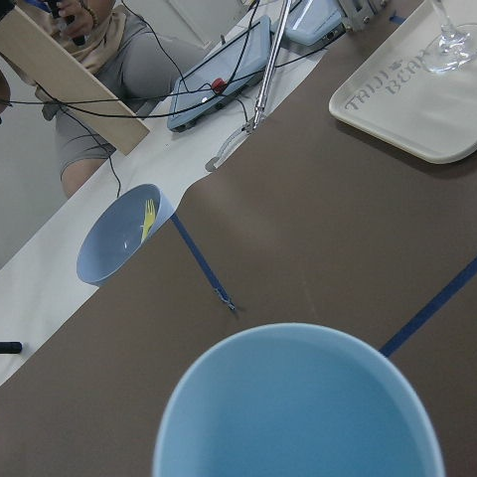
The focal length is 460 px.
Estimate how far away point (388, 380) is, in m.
0.18
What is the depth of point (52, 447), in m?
0.54
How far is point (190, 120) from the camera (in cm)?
104.1
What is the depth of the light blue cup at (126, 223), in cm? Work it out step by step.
Physical size: about 19.4 cm
Edge pixels: (77, 273), (160, 190)
Size in the image = sqrt((160 - 77)^2 + (273 - 190)^2) = 117 px
Distance from the camera = focal length * physical size / size in the image = 460 * 19.4 / 117 = 76.3 cm
